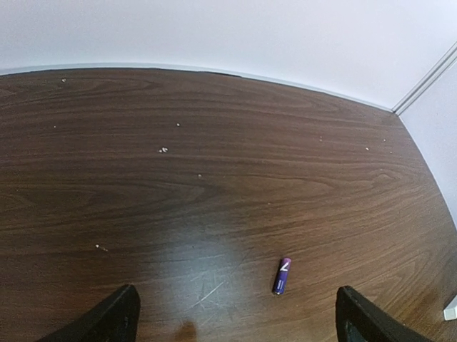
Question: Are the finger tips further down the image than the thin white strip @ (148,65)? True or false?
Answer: true

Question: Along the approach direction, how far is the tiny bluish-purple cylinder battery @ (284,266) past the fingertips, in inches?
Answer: about 5.2 in

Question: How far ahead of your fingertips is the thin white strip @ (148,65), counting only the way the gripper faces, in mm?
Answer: about 356 mm

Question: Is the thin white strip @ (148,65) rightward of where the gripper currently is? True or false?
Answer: false

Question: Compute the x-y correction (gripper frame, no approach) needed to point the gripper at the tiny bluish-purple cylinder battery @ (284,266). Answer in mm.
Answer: right by 54 mm, down by 112 mm

